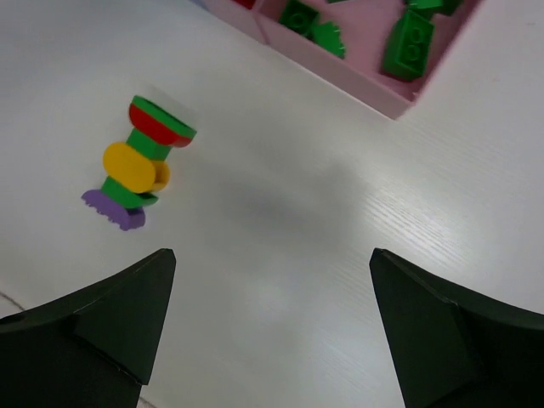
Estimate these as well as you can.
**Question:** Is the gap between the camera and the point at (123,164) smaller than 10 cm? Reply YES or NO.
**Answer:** NO.

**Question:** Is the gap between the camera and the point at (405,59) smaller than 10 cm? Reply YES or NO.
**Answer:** NO.

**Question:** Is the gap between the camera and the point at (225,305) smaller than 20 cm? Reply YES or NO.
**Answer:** NO.

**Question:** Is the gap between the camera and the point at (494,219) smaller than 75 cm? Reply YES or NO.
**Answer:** YES.

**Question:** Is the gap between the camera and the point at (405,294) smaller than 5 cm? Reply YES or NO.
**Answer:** NO.

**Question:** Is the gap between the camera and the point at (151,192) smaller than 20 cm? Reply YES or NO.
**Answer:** NO.

